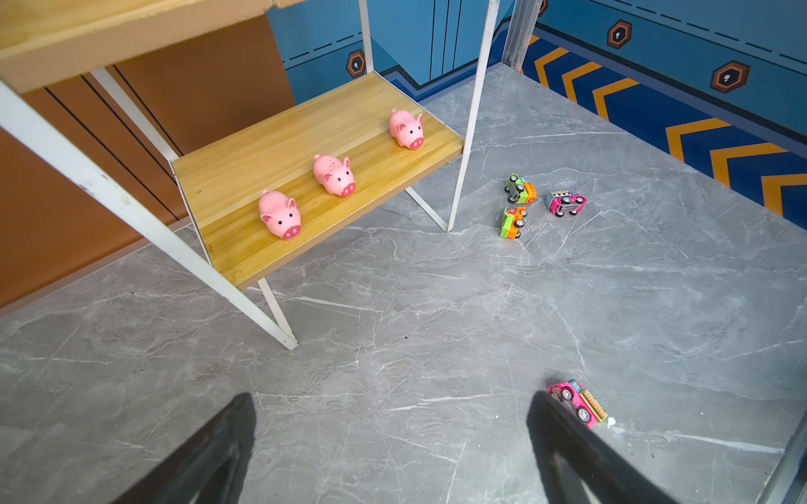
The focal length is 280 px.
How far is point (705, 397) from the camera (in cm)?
33.1
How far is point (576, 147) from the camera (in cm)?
55.5
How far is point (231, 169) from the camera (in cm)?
32.1
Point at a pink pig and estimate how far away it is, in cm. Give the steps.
Location: (278, 211)
Opposite edges: (258, 203), (300, 224)
Size in pixels = sqrt((300 - 258)^2 + (224 - 203)^2) = 47 px
Real size ≈ 4.1 cm
Distance = focal length * real size / size in pixels = 280 * 4.1 / 47 = 24.4 cm
